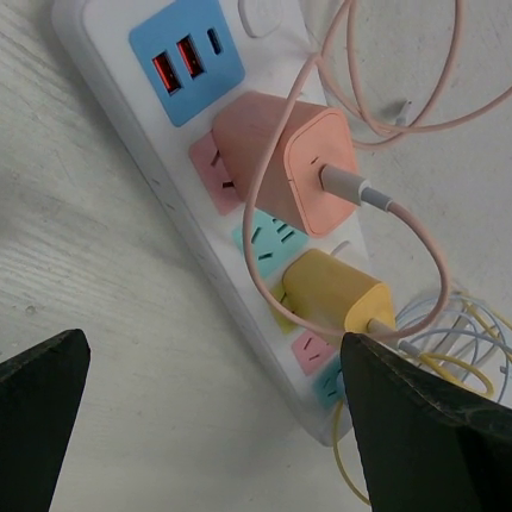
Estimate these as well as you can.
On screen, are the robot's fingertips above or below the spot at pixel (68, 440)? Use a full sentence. The robot's fingertips appear above the spot at pixel (68, 440) in the picture.
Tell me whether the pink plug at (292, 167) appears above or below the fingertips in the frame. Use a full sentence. The pink plug at (292, 167) appears above the fingertips in the frame.
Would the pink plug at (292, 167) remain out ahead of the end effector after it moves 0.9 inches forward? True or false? True
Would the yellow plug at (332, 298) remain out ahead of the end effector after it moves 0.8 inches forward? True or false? True
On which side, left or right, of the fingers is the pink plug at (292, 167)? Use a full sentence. Compared with the jaws, the pink plug at (292, 167) is off to the right.
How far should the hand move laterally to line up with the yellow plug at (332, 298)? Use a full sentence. With respect to the gripper tips, the lateral displacement of the yellow plug at (332, 298) is 5.0 centimeters to the right.
